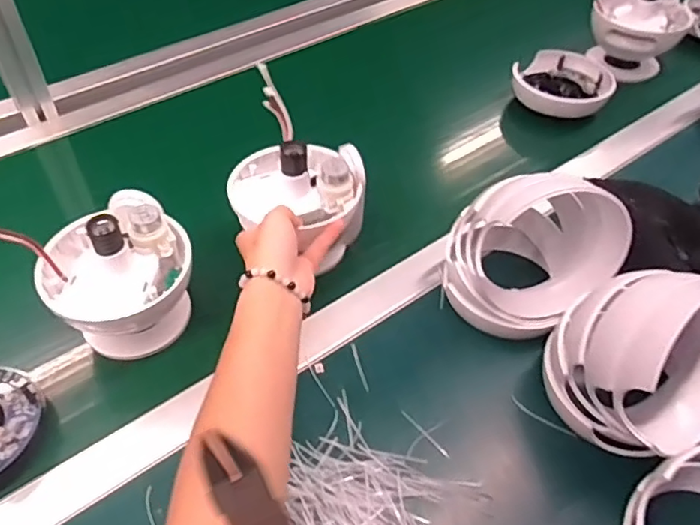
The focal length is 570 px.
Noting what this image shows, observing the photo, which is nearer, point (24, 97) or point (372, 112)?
point (24, 97)

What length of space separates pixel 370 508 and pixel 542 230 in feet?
0.95

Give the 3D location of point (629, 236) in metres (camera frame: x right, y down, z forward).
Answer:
(0.212, -0.020, 0.447)

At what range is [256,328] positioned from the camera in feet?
1.20

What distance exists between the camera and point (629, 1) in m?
0.77

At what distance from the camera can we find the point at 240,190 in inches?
19.68

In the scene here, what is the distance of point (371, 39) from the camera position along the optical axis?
2.987 ft

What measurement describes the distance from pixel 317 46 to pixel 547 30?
1.139ft

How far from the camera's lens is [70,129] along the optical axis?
2.324ft

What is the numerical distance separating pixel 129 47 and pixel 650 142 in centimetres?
167.3

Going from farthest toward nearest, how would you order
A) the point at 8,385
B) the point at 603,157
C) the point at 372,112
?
the point at 372,112 > the point at 603,157 > the point at 8,385

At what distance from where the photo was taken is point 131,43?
183.9 cm

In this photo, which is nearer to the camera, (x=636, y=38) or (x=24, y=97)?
(x=24, y=97)

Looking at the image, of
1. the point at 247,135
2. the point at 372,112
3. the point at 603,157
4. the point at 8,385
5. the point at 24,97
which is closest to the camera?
the point at 8,385

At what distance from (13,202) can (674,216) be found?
0.97 m

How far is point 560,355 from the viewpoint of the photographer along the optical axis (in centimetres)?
42.6

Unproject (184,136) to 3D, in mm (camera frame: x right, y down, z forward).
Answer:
(-311, -236, 1046)

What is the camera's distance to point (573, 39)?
32.66 inches

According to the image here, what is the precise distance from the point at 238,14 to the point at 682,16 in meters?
1.46

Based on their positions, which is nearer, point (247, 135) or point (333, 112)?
point (333, 112)

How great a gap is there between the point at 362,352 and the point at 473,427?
10.4 centimetres

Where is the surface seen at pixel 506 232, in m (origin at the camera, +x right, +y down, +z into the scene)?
(0.147, -0.028, 0.547)

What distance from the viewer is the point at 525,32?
2.899 feet
